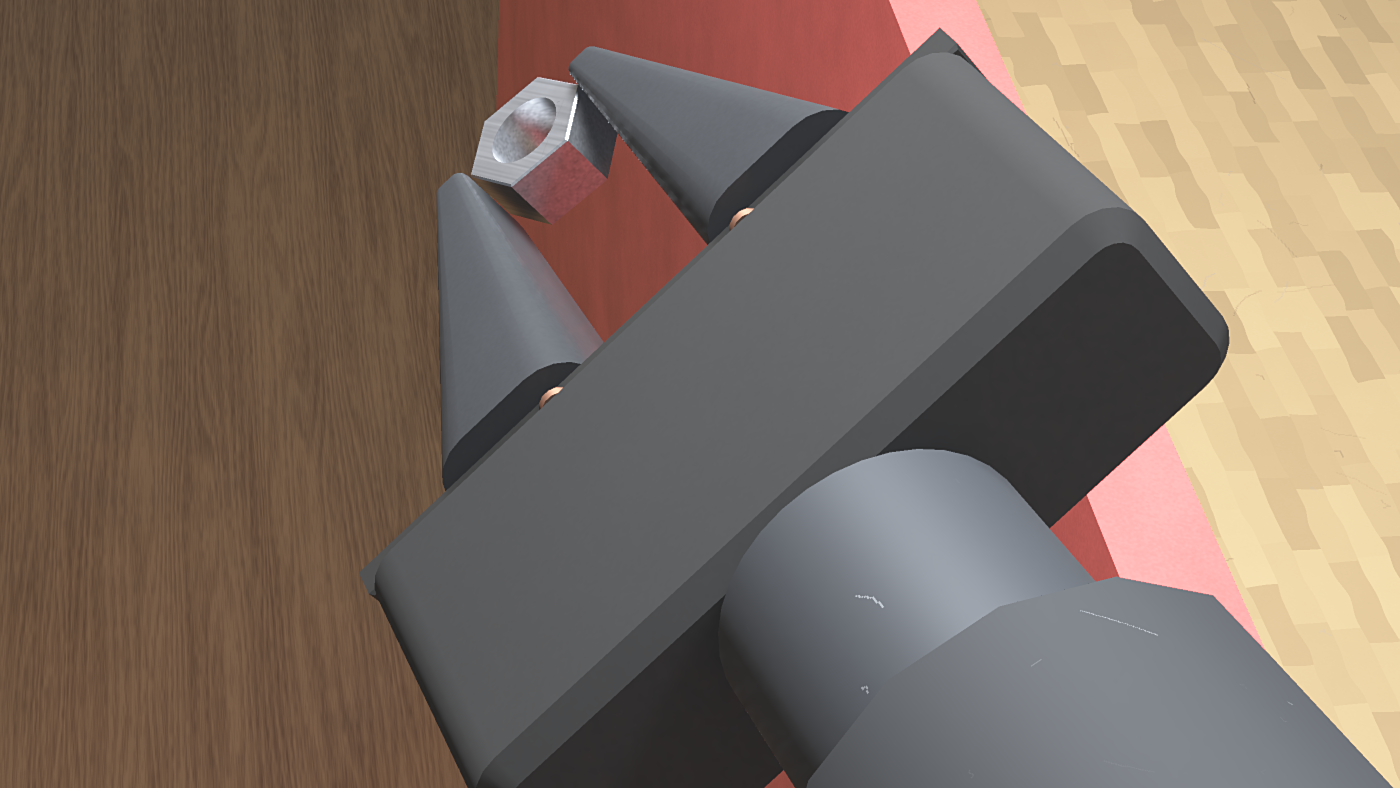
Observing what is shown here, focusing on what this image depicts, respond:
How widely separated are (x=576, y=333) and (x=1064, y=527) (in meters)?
0.148

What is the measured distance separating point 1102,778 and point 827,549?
5.5 cm

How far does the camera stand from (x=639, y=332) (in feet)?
1.059

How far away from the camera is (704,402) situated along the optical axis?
30.8 cm

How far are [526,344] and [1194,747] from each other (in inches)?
5.30

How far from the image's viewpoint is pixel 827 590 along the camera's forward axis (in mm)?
273

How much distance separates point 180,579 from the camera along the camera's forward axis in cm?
171.5

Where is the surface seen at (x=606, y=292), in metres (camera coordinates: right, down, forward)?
(-0.039, -0.042, 1.051)

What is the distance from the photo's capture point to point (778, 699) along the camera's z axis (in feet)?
0.903

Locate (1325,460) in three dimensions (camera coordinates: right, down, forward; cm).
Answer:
(19.8, 2.1, 80.3)

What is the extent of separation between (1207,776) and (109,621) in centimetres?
152.3

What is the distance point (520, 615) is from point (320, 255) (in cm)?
170.9

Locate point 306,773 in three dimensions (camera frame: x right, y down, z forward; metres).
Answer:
(-0.247, 0.239, 1.598)

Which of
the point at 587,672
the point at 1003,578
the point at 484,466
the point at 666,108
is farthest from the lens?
the point at 666,108

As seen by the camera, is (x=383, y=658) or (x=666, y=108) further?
(x=383, y=658)

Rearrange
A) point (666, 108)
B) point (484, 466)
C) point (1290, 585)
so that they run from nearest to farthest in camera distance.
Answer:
point (484, 466) < point (666, 108) < point (1290, 585)

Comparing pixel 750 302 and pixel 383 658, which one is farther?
pixel 383 658

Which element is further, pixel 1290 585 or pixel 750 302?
pixel 1290 585

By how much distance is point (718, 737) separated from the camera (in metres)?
0.302

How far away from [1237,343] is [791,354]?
1.858 feet

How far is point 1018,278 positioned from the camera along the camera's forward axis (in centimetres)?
28.7

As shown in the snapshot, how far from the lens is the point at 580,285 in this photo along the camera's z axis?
1132 mm

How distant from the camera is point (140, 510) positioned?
69.36 inches
